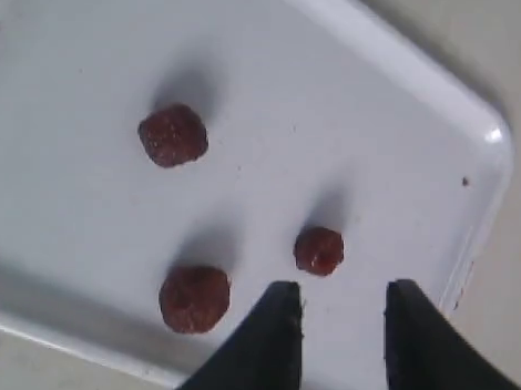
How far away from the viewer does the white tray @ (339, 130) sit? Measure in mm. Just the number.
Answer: 278
